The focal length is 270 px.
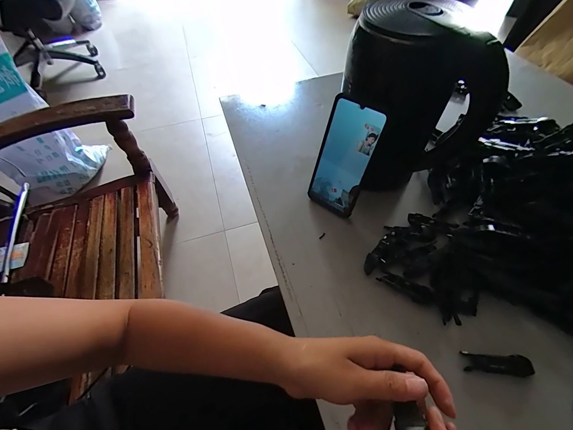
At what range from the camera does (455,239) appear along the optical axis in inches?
15.05

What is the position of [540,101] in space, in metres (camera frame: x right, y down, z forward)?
(0.604, -0.269, 0.640)

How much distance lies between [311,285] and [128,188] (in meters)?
0.747

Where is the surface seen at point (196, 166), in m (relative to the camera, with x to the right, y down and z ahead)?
(-0.467, -0.250, 1.398)

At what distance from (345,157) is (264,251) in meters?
0.711

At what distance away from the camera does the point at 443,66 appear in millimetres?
290

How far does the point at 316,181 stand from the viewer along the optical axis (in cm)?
42.6

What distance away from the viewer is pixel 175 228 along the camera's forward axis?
3.693 feet

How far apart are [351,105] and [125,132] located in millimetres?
696

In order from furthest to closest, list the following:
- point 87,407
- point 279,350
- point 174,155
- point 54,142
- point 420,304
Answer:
point 174,155
point 54,142
point 87,407
point 420,304
point 279,350

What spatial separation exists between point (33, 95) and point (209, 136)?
0.726 m

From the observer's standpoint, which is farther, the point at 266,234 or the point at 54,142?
the point at 54,142

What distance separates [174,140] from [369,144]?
1445mm

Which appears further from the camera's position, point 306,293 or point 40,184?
point 40,184

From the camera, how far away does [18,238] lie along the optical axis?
80.3cm

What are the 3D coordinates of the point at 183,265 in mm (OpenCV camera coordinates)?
(-411, 203, 1077)

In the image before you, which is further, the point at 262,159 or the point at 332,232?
the point at 262,159

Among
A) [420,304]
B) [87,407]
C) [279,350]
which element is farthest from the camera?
[87,407]

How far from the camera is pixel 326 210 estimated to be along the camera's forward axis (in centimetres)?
44.0

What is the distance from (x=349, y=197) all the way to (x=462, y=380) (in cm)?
25.8

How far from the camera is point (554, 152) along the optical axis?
1.265 ft

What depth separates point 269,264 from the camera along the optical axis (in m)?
0.988

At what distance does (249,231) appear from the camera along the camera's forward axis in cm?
109.1
